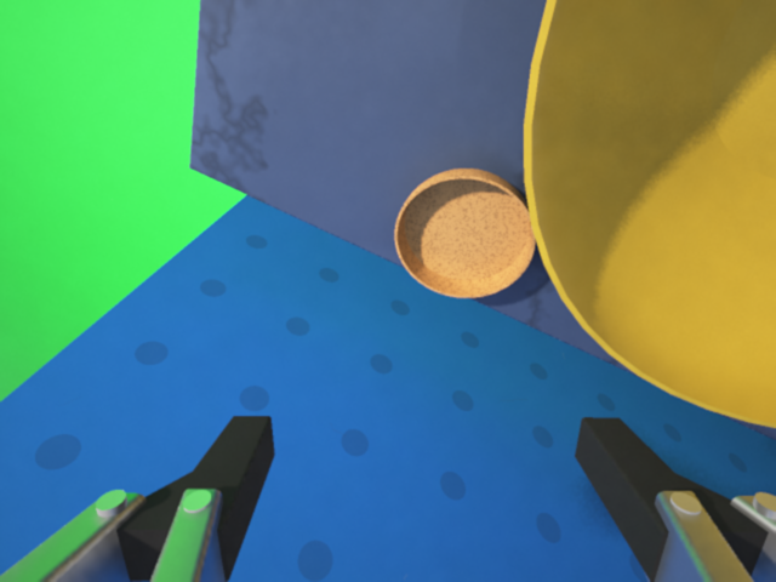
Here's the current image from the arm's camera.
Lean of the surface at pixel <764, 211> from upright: 63 degrees
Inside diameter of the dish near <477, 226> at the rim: 5.9 cm
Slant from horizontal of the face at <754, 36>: 0 degrees
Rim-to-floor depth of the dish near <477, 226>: 1.1 cm
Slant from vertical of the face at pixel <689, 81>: 63 degrees
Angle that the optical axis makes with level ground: 51 degrees
